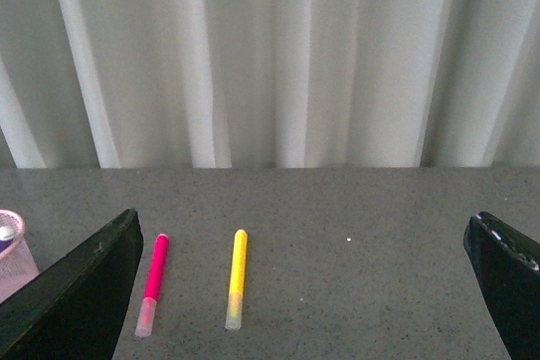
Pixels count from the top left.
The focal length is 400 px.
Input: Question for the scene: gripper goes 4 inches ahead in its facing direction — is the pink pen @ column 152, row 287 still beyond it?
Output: yes
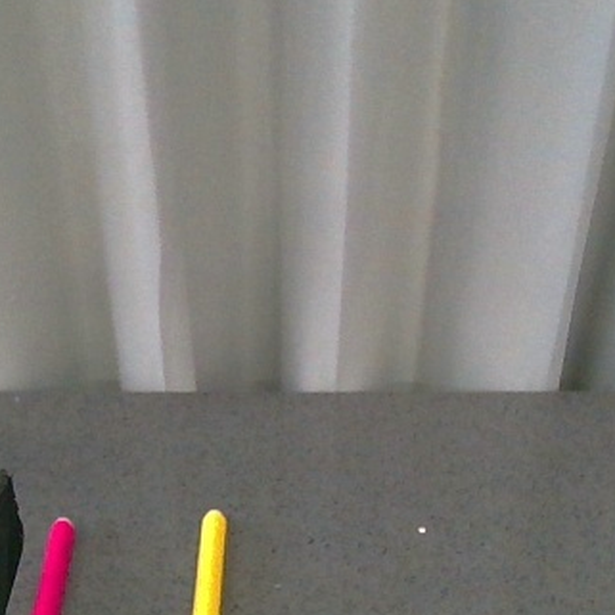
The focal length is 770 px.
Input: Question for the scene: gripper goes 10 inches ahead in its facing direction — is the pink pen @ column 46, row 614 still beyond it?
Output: no
